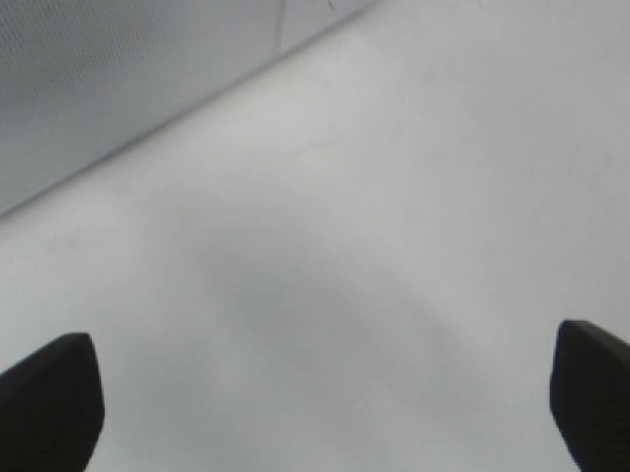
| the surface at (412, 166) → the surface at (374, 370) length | 10.7cm |
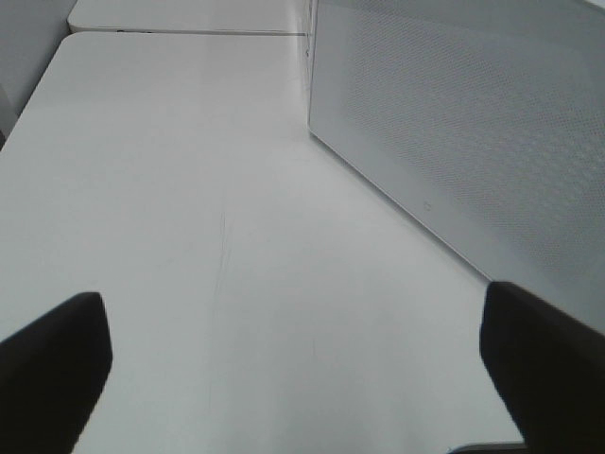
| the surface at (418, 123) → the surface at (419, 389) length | 21.5cm |
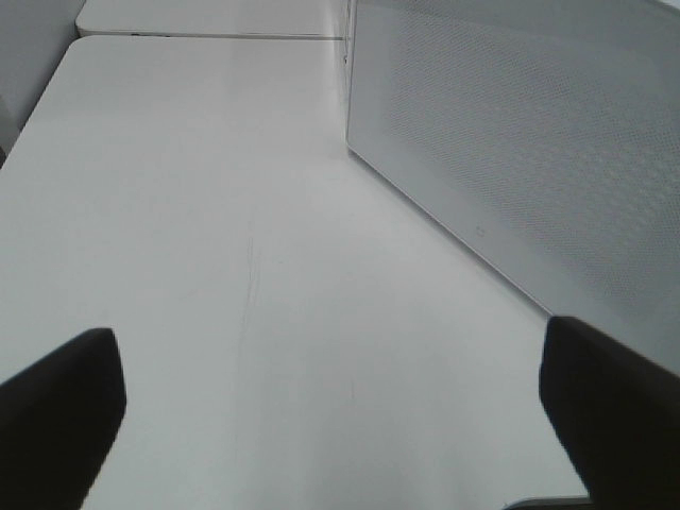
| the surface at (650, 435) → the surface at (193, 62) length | 66.2cm |
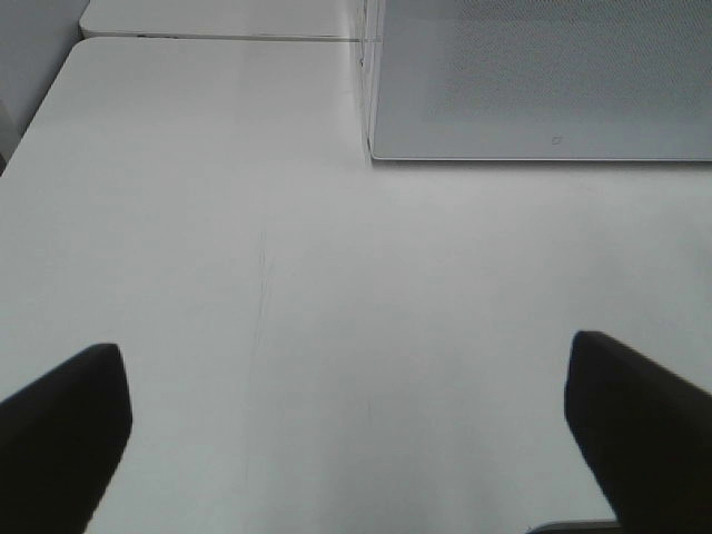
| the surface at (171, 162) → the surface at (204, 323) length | 19.6cm |
